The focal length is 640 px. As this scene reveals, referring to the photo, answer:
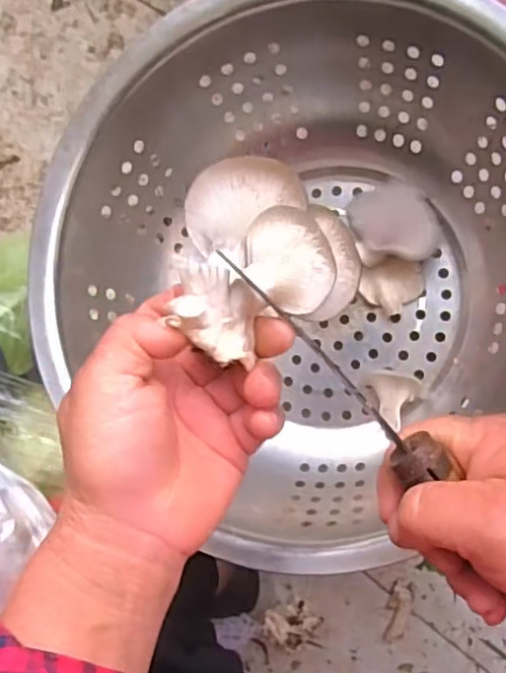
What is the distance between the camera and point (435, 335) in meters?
0.479

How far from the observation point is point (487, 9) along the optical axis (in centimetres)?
38.1

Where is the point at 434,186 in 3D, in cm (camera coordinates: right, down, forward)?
(13.6, -10.7, 48.6)

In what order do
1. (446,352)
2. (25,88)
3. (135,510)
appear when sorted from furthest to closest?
1. (25,88)
2. (446,352)
3. (135,510)

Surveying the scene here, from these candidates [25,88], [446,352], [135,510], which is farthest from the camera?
[25,88]

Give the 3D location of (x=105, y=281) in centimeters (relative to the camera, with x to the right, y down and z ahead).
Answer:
(-10.5, -3.5, 48.1)

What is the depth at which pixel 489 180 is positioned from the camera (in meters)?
0.453

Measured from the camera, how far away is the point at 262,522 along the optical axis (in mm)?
420

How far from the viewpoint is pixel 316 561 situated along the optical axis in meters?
0.371

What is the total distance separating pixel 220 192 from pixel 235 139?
0.688 feet

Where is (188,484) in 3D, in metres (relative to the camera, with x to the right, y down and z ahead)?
(-0.027, 0.066, 0.275)

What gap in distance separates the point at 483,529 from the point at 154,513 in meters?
0.130

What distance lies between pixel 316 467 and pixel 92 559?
9.96 inches

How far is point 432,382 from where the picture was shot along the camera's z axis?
473 mm

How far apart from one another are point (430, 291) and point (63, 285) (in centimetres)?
26.4

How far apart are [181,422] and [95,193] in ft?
0.735

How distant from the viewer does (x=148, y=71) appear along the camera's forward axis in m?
0.449

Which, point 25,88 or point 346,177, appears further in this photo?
point 25,88

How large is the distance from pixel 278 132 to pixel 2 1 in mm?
604

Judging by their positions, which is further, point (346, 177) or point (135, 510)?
point (346, 177)

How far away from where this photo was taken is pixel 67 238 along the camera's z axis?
0.456m

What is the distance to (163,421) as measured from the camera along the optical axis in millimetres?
267
